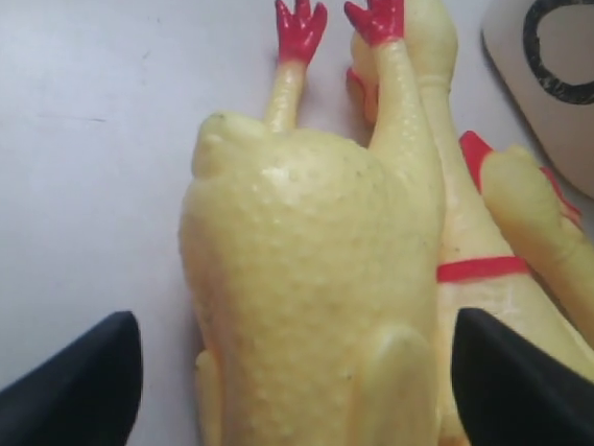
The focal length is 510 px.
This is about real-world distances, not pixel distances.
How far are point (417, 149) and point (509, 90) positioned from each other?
0.575ft

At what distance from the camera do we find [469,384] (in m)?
0.100

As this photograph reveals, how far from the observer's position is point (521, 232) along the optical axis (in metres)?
0.238

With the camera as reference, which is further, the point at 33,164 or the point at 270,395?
the point at 33,164

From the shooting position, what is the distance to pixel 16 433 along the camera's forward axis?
0.071m

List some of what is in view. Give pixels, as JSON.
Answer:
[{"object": "red neck band", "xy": [481, 268]}]

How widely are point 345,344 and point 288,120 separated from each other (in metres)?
0.119

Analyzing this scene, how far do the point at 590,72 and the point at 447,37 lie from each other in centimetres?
9.1

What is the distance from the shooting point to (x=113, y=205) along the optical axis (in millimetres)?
202

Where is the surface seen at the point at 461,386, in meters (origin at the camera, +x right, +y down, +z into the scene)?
(0.033, 0.032, 0.104)

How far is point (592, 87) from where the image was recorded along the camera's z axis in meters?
0.262

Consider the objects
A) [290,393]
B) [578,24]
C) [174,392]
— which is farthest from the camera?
[578,24]

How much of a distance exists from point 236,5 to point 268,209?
177mm

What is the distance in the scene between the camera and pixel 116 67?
0.744ft

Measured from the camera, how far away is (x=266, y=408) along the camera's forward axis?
124mm

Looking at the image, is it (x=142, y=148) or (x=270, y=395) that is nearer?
(x=270, y=395)

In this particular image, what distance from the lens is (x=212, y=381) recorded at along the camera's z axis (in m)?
0.145

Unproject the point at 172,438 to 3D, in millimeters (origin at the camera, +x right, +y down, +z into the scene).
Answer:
(-42, 73, 178)
